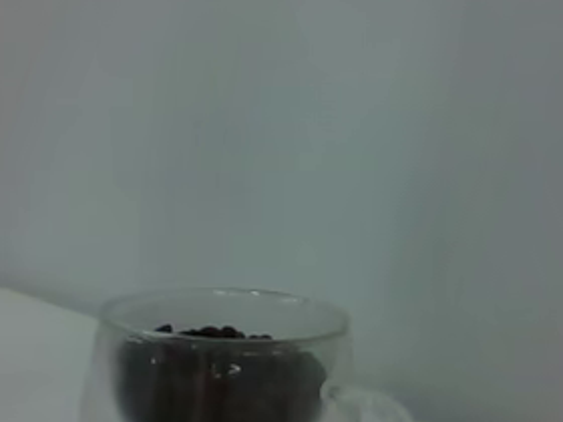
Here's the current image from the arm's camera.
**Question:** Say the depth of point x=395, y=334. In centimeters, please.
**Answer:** Looks like 57 cm.

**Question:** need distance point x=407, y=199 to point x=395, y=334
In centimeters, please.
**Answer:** Around 7 cm, point to point.

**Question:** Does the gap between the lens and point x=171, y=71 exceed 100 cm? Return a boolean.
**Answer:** False

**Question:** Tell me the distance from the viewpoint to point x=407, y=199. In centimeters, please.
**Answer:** The depth is 55 cm.

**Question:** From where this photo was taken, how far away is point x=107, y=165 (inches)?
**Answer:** Looks like 27 in.

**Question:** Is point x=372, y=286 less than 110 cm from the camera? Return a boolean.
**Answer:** True

